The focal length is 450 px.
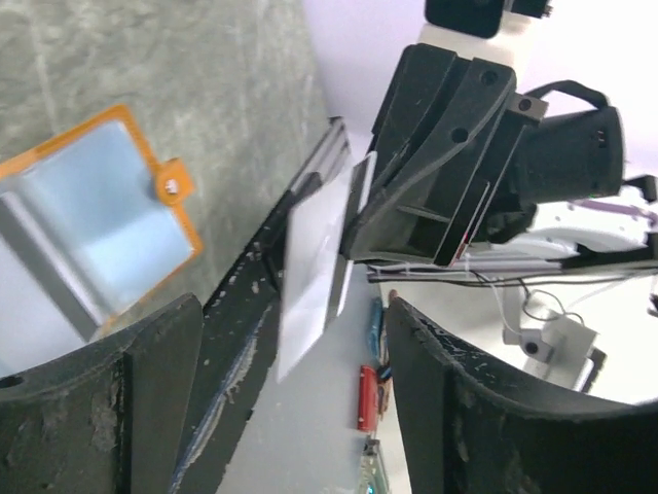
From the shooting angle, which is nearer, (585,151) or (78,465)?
(78,465)

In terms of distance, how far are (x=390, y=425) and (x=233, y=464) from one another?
23.13 inches

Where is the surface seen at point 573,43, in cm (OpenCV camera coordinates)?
(33.0, -27.5, 61.1)

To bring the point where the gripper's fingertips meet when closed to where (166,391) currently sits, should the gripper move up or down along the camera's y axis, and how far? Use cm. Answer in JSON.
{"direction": "down", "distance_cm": 1.8}

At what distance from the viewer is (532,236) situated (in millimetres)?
481

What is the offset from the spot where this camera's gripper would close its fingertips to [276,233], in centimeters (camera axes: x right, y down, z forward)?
(-4.4, -3.3, 32.3)

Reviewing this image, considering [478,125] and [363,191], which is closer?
[363,191]

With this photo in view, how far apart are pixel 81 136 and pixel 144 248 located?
0.07 metres

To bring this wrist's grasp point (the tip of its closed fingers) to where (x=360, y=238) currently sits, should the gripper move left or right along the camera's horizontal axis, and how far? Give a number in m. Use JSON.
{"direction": "right", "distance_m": 0.024}

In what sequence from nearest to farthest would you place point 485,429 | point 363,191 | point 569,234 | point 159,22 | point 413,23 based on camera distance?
point 485,429 → point 363,191 → point 159,22 → point 569,234 → point 413,23

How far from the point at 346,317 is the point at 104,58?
1.777 ft

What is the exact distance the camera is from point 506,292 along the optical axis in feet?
2.81

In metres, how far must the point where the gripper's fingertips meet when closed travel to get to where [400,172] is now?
0.08

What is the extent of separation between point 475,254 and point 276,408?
508 millimetres

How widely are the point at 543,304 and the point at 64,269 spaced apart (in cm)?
86.2

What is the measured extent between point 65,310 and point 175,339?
137mm

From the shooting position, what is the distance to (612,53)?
609 mm

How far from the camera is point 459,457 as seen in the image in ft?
0.25

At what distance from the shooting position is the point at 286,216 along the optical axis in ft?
1.63

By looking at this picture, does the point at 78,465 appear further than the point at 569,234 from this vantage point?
No

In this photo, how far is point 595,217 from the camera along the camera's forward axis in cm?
43.1

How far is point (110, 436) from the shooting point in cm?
8.0

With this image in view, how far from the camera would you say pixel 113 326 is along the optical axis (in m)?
0.25

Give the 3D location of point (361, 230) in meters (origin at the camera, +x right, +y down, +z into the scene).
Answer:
(0.012, -0.006, 0.170)

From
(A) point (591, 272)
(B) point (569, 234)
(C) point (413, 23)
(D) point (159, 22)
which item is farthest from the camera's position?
(C) point (413, 23)

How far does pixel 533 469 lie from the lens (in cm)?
5.7

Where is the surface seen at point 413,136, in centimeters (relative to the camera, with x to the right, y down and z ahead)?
(3.9, -5.1, 20.6)
